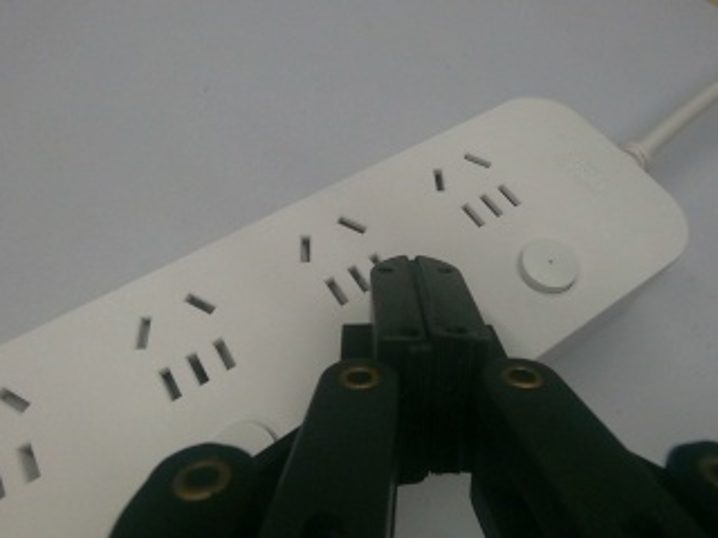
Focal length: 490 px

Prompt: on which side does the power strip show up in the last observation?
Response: left

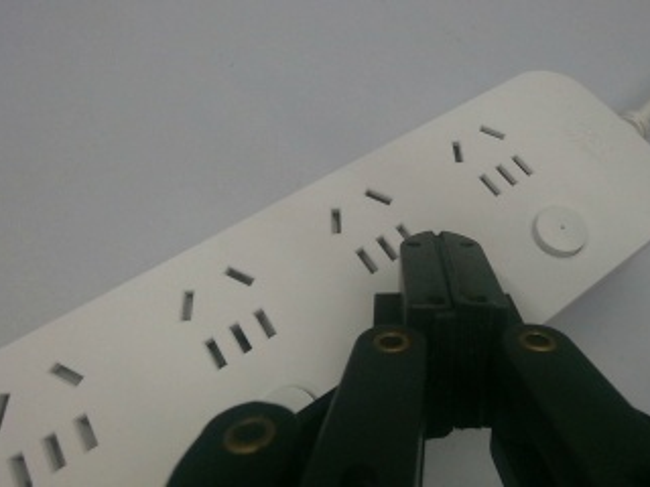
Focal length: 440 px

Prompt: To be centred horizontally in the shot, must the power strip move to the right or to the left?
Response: left

